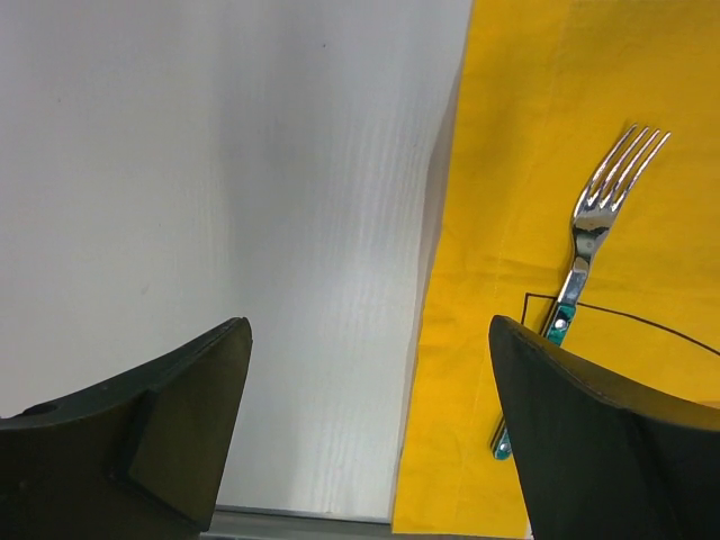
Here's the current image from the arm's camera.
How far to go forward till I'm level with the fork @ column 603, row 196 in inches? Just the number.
4.0
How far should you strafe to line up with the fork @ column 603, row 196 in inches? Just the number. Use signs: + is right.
+5.0
